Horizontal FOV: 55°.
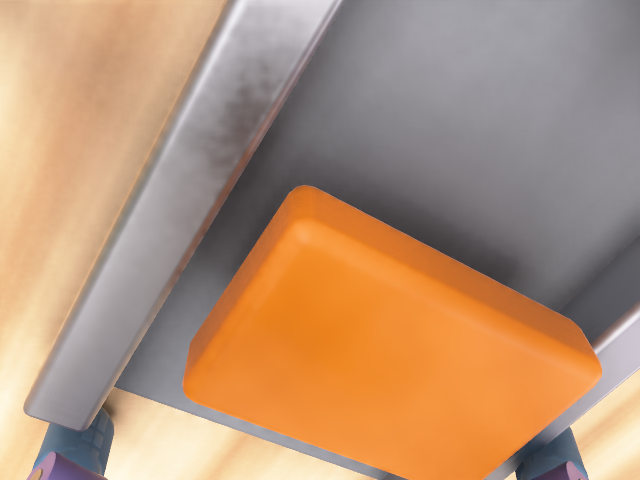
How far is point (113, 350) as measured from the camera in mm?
164

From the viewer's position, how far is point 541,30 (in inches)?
5.56

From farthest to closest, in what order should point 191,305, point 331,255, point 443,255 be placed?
1. point 191,305
2. point 443,255
3. point 331,255

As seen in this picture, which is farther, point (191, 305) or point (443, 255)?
point (191, 305)

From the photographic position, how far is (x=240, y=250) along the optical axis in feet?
0.564

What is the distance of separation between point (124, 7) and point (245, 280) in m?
0.070

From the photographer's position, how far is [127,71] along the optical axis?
0.150 meters

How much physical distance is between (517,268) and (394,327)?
0.062 meters

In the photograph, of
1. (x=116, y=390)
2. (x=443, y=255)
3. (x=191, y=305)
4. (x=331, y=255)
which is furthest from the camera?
(x=116, y=390)

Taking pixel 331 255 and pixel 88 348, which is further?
pixel 88 348

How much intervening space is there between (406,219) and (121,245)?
0.247ft

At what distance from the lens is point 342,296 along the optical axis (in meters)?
0.130

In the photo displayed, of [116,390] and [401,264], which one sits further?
[116,390]

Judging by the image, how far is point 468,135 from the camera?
0.509 ft

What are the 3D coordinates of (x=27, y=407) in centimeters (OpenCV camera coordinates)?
(-8.4, 4.8, 17.6)

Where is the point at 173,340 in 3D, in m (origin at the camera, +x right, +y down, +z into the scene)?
(-0.046, 0.031, 0.190)

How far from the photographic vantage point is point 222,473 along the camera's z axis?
0.240m

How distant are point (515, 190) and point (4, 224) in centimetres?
14.3

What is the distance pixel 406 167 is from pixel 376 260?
0.041 m

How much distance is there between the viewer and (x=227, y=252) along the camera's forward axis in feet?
0.565

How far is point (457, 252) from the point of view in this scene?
0.175 meters

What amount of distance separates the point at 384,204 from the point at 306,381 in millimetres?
52

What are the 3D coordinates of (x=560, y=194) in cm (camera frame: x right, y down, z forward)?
(6.6, -1.2, 16.6)
